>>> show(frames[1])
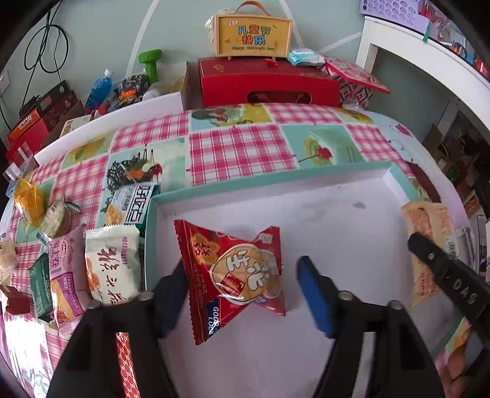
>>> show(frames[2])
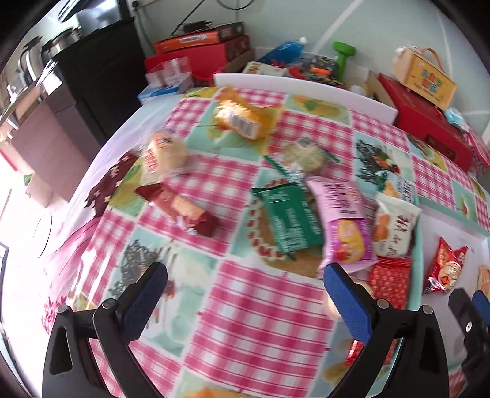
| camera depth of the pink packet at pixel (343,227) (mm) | 153 |
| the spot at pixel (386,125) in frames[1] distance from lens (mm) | 294 |
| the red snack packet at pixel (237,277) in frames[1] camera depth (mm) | 85 |
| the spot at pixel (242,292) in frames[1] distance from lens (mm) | 83 |
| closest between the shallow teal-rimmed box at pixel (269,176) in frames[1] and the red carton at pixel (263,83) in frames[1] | shallow teal-rimmed box |
